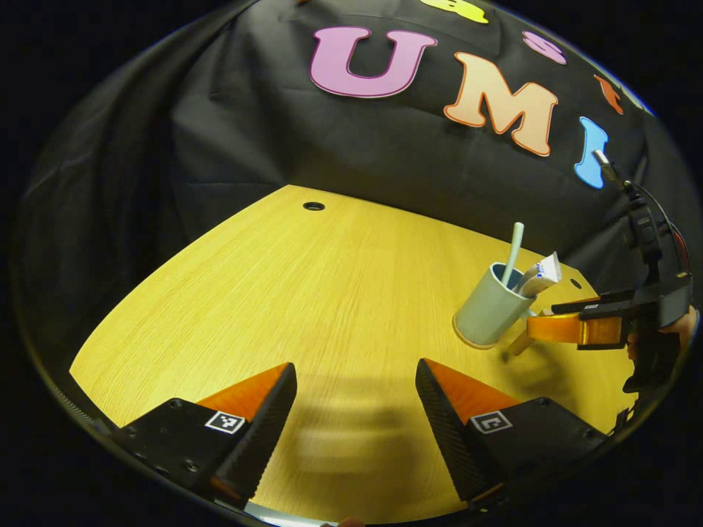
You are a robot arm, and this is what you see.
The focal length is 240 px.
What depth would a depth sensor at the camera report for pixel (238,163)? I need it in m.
0.530 meters
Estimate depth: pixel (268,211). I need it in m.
0.503 meters
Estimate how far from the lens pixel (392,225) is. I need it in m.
0.548 meters
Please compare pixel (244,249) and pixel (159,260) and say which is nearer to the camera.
Pixel (244,249)
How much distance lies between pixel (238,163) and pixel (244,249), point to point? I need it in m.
0.343 meters
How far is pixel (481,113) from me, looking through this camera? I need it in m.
0.399 meters
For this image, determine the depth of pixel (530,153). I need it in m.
0.427 meters
